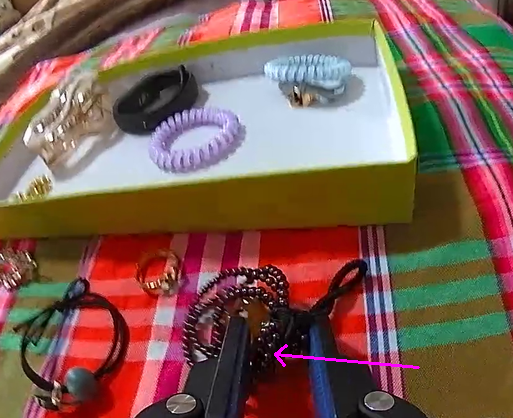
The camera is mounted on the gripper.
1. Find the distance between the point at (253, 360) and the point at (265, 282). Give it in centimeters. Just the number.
3.3
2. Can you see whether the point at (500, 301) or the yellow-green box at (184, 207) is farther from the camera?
yellow-green box at (184, 207)
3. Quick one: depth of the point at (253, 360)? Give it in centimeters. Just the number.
11.5
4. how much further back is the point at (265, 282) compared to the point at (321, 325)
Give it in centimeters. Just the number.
3.0
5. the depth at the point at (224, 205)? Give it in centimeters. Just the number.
15.4
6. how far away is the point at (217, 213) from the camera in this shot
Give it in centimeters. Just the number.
15.8
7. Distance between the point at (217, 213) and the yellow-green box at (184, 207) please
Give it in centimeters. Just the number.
1.4
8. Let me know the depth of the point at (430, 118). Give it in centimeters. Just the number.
19.1
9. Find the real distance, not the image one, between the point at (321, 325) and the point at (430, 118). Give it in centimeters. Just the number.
13.9
